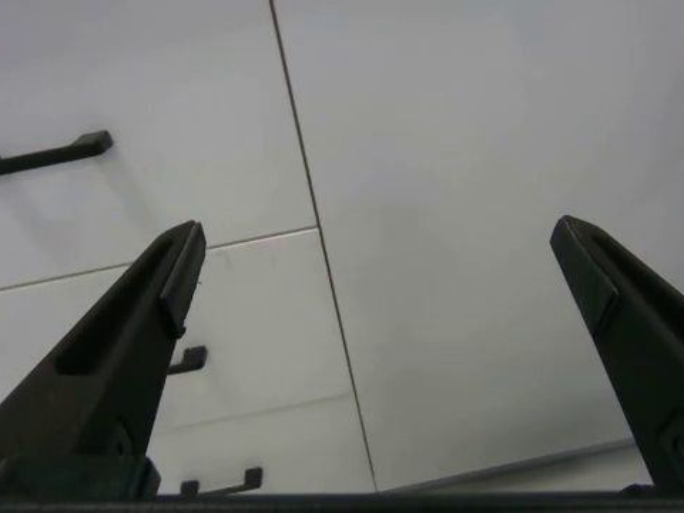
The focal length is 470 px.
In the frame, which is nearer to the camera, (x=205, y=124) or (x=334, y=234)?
(x=205, y=124)

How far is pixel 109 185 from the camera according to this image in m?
0.372

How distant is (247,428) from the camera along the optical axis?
53.9 centimetres

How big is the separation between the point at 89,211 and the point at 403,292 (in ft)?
0.934

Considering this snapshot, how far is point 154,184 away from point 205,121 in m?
0.068

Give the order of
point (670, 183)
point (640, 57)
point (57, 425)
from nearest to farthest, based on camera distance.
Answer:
1. point (57, 425)
2. point (640, 57)
3. point (670, 183)

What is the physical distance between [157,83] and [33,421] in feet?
1.025

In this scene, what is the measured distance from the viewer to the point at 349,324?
0.471 metres

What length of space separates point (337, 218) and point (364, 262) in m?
0.053

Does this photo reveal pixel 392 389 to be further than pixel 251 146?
Yes

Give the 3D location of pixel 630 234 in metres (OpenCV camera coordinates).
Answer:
(0.284, -0.022, 0.456)

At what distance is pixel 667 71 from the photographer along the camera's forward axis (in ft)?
1.225

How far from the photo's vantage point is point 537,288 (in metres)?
0.479

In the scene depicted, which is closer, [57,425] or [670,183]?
[57,425]

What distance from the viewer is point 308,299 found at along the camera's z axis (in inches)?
17.68

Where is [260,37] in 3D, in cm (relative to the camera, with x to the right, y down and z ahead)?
(-5.6, -15.0, 32.5)

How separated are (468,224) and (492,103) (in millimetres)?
108

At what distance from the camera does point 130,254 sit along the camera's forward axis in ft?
1.328

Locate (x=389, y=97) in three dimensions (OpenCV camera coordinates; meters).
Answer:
(0.037, -0.120, 0.357)

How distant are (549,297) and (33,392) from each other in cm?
49.0

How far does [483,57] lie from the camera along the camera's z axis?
34.9 cm

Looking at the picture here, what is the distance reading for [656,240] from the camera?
1.529ft

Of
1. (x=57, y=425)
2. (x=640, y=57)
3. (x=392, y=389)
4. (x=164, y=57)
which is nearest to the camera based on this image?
(x=57, y=425)
